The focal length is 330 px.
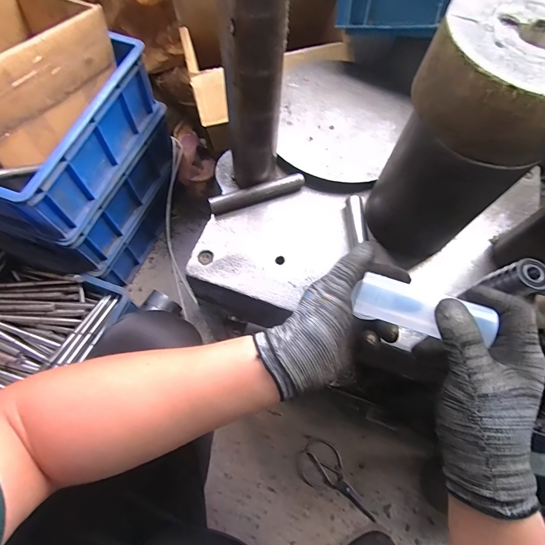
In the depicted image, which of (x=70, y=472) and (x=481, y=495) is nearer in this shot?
(x=481, y=495)

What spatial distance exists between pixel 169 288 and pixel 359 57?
719mm

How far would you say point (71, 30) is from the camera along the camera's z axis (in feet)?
1.812

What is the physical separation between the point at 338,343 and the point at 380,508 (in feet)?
2.156

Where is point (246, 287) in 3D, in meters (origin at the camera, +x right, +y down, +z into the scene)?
(-0.035, 0.020, 0.439)

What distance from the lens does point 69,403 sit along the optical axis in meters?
0.276

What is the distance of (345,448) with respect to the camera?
773mm

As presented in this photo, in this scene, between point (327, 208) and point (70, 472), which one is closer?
point (70, 472)

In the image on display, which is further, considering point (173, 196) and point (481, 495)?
point (173, 196)

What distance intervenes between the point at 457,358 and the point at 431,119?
212 mm

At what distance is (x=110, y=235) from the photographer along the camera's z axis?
29.65 inches

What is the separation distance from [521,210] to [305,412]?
1.961ft

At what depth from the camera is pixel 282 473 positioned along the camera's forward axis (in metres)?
0.745

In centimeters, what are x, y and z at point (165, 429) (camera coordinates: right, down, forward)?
(-9.2, 13.6, 28.7)

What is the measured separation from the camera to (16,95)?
19.84 inches

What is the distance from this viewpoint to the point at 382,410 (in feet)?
2.609

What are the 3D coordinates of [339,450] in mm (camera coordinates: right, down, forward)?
(155, 414, 769)

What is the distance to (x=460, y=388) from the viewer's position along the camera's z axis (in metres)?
0.244

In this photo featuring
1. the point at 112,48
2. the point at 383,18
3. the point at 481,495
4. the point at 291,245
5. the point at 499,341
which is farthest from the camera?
the point at 112,48

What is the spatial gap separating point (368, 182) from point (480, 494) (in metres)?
0.391

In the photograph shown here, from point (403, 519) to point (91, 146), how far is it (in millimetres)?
995

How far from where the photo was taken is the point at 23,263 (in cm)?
81.2

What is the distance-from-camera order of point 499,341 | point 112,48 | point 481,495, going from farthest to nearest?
point 112,48 → point 499,341 → point 481,495
